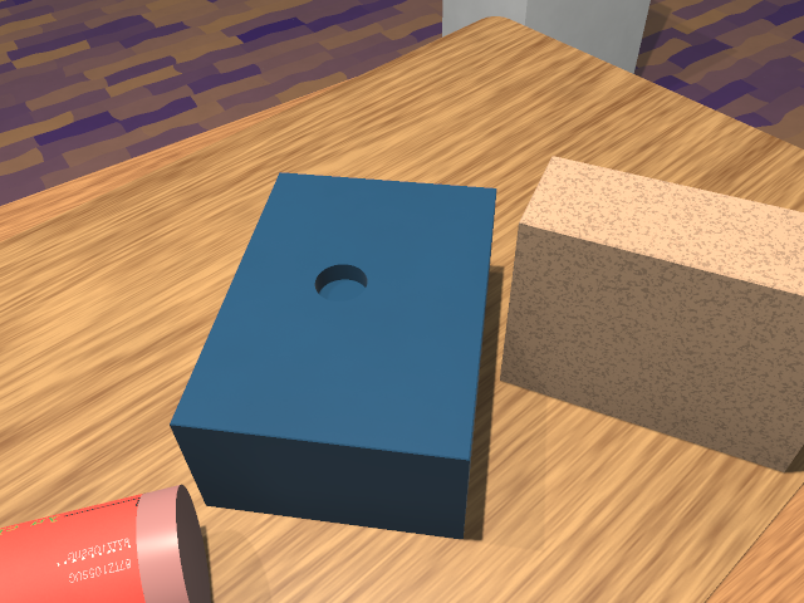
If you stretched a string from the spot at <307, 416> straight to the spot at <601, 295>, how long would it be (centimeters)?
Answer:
13.9
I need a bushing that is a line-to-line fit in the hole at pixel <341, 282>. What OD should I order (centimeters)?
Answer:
2.6
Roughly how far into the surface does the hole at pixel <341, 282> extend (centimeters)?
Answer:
1.1
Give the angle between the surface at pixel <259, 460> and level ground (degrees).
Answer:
90
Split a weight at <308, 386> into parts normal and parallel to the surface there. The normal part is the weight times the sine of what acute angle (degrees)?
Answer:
90
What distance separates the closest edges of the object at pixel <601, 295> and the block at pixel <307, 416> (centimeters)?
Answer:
1.1
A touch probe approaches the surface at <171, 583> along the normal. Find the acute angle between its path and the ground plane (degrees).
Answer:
48
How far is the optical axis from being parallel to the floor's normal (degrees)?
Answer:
43
